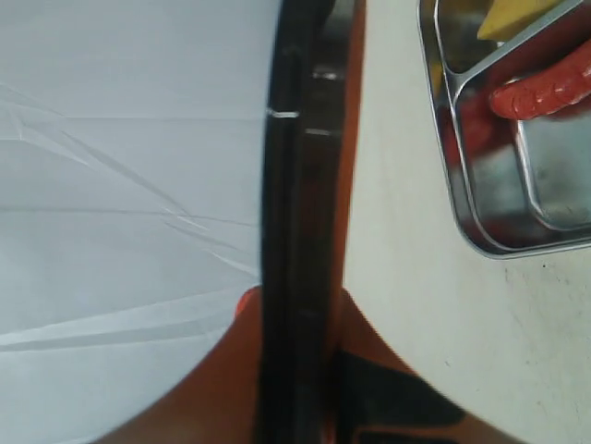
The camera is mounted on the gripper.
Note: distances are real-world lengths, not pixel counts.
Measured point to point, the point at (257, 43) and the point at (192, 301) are 16.4 in apart.
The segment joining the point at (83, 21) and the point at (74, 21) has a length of 0.5 in.
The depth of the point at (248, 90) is 28.5 in.
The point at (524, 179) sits 13.2 in from the camera.
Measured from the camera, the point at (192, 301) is 25.5 in away.
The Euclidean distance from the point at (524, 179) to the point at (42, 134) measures 22.3 in.
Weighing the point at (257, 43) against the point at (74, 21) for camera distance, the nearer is the point at (74, 21).
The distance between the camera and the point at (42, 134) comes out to 23.5 in.
